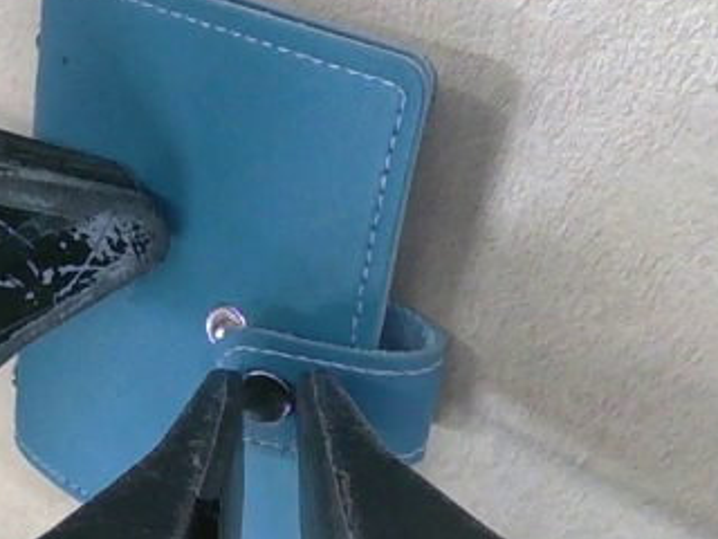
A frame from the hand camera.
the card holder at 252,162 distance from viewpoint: 152 mm.
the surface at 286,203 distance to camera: 150 mm.
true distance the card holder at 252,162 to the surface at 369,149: 21 mm.
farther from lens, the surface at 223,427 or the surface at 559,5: The surface at 559,5.
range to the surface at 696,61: 132 mm.
